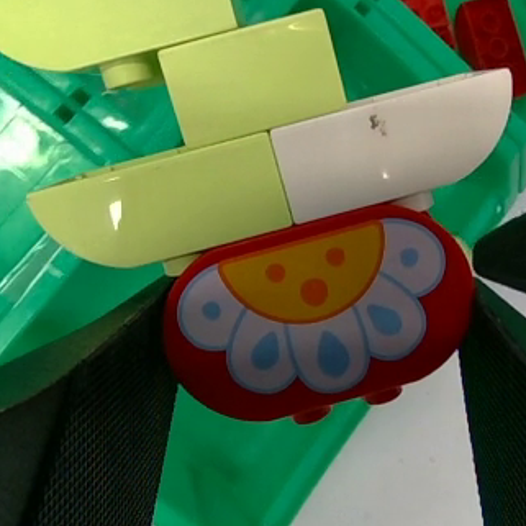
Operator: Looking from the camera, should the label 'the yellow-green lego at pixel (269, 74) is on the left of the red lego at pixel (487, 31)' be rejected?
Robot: no
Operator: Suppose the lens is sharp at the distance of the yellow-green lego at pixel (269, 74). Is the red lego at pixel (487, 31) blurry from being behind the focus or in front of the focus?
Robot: behind the focus
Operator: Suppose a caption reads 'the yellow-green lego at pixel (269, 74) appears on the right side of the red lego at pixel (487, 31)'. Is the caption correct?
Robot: no
